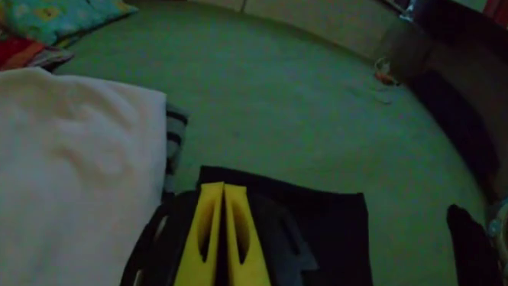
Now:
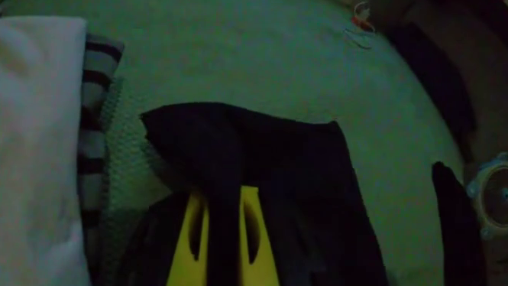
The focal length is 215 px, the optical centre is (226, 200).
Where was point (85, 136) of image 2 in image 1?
[166, 177]
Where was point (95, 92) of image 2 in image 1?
[173, 148]
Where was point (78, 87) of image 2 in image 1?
[165, 143]
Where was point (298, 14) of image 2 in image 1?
[325, 77]
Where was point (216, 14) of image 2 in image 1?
[256, 83]
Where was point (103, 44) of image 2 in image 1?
[175, 112]
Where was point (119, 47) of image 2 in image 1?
[186, 115]
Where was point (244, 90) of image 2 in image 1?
[278, 150]
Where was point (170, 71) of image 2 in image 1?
[221, 133]
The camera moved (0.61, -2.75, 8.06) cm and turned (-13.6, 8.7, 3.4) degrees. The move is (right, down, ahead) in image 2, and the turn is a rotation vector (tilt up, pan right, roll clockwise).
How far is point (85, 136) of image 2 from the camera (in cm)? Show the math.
Match in image 1: (166, 177)
Lens distortion: too large to triangulate
Estimated depth: about 17.7 cm
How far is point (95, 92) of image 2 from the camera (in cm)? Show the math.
Match in image 1: (173, 148)
Lens distortion: too large to triangulate
Estimated depth: about 17.4 cm
